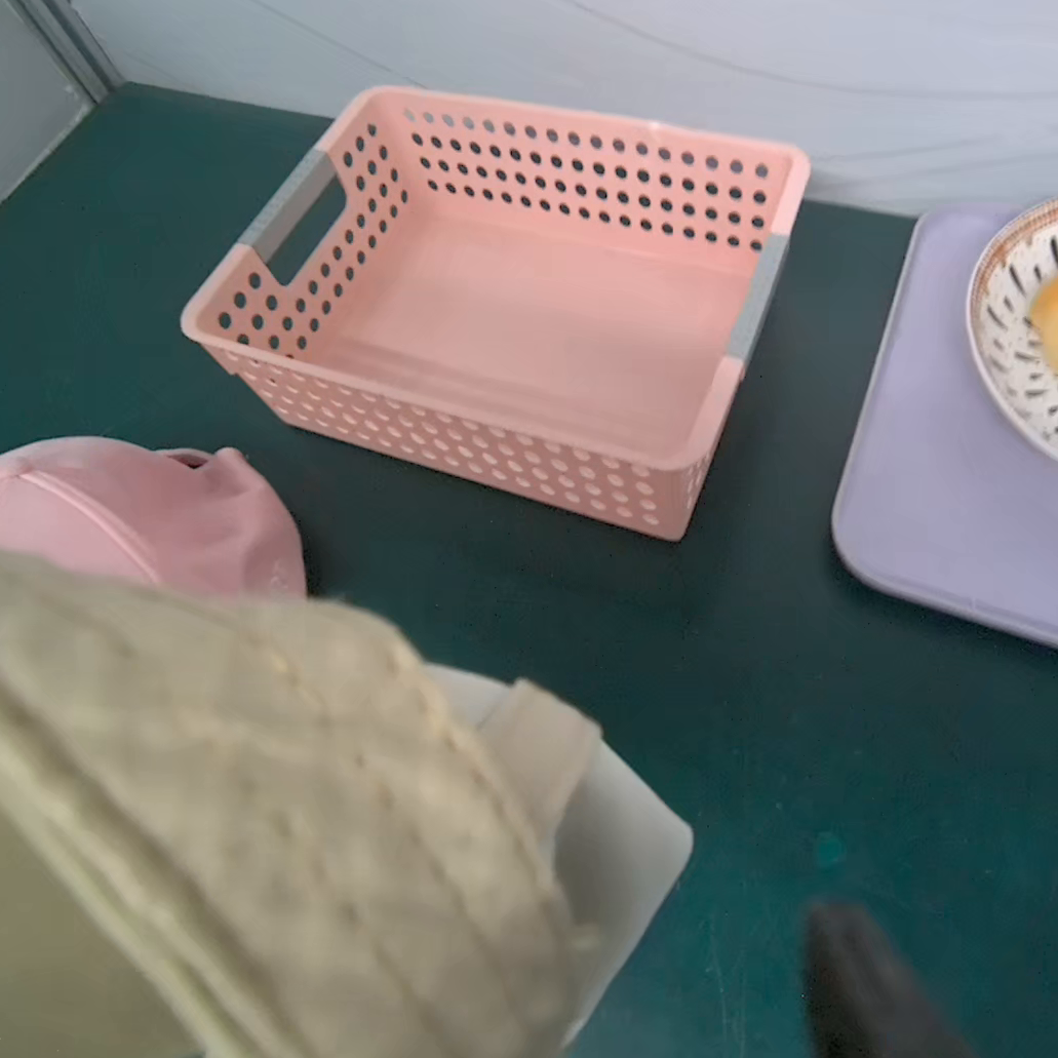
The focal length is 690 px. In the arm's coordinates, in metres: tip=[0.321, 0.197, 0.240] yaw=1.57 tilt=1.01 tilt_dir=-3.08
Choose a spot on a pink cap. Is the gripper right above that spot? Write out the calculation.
Pink cap: at (179, 520)
Going straight down, the gripper lands at: (672, 979)
Error right in the image ≈ -0.218 m
Error up in the image ≈ 0.166 m
Image right, in the arm's axes = (cos(yaw), sin(yaw)) = (cos(1.57), sin(1.57)) = (0.001, 1.000)
Image up, in the arm's axes = (-sin(yaw), cos(yaw)) = (-1.000, 0.001)
Move = error right × image right + error up × image up = -0.218 × (0.001, 1.000) + 0.166 × (-1.000, 0.001) = (-0.166, -0.218) m
New position = tip + move = (0.321, 0.197) + (-0.166, -0.218) = (0.155, -0.021) m
Distance to move = √((-0.166)² + (-0.218)²) = 0.274 m
Lined up (within 0.02 m)? 0.274 ≥ 0.02, so no
